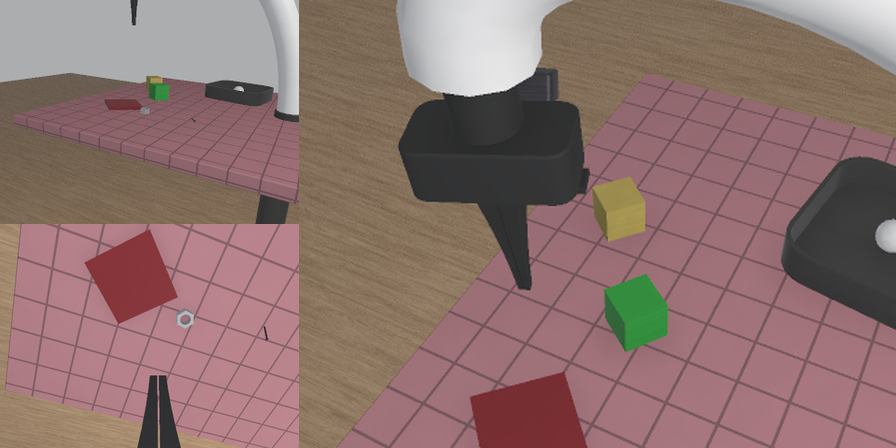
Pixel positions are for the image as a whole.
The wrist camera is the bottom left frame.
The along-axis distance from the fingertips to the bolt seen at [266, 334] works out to 24.5cm.
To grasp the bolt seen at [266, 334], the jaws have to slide right.
